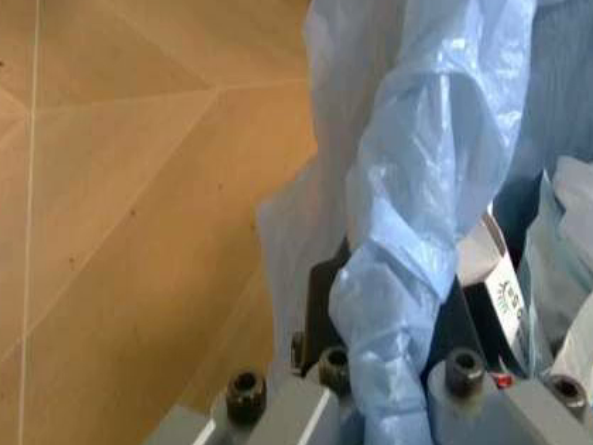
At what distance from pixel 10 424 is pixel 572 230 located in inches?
16.77

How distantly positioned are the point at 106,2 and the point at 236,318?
35.5 centimetres

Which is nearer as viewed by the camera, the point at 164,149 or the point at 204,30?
the point at 164,149

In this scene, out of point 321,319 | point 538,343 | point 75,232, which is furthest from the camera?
point 75,232

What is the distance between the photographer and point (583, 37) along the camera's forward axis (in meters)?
0.185

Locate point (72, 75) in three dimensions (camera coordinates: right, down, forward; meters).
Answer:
(-0.249, -0.123, 0.539)

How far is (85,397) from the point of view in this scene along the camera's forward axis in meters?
0.402

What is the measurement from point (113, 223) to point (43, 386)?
12.8cm

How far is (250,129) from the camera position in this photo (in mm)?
531

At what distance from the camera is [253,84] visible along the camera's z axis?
1.830 feet

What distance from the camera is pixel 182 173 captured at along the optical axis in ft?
1.641

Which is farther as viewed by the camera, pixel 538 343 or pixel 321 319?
pixel 538 343

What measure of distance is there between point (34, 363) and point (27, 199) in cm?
13.1

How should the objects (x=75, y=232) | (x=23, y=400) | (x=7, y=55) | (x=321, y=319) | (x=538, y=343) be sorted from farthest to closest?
1. (x=7, y=55)
2. (x=75, y=232)
3. (x=23, y=400)
4. (x=538, y=343)
5. (x=321, y=319)

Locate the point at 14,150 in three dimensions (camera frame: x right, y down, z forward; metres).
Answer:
(-0.287, -0.054, 0.495)

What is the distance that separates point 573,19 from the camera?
180 millimetres

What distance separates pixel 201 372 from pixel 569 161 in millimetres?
329

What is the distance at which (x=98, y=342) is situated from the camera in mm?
422

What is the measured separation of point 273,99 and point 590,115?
0.395 metres

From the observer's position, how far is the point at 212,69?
56.0 cm

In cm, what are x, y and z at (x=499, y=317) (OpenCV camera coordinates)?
(7.5, 2.6, 16.2)

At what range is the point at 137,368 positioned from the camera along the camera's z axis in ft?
1.364

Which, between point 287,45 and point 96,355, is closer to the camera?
point 96,355
